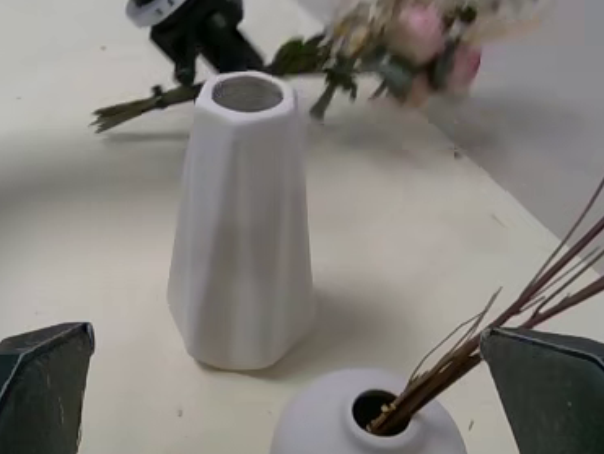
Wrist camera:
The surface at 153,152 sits 48.1 centimetres from the camera.
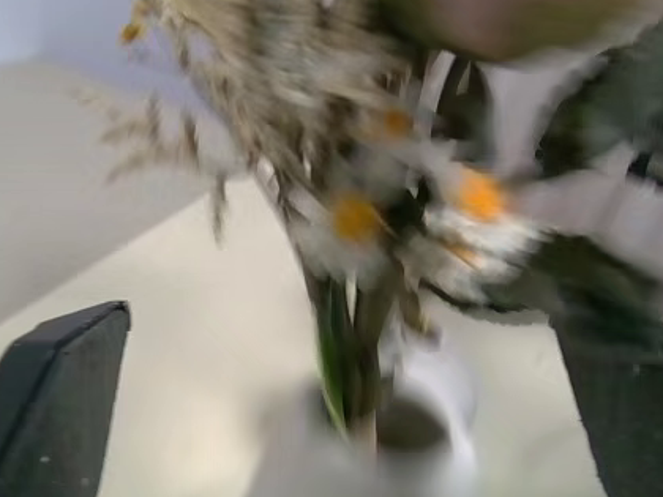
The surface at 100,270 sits 42.8 centimetres from the camera.
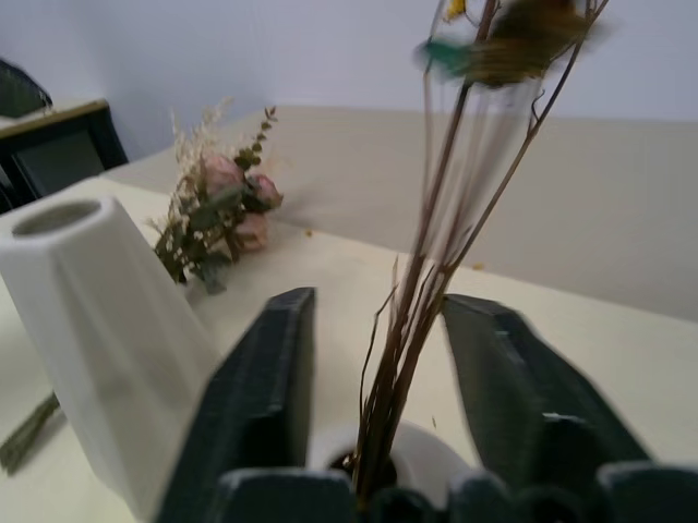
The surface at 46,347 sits 16.8 centimetres from the camera.
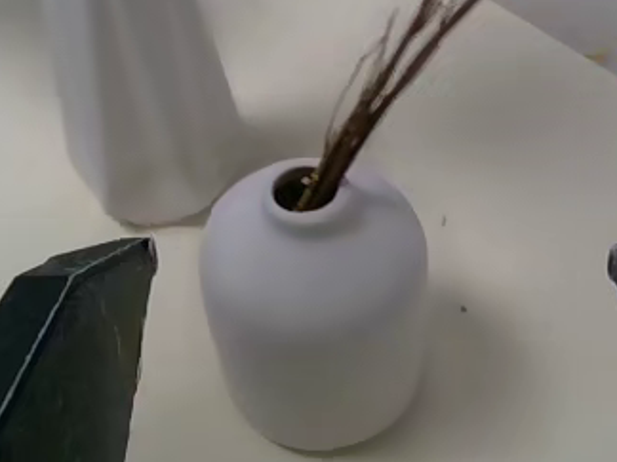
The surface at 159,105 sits 29.6 centimetres from the camera.
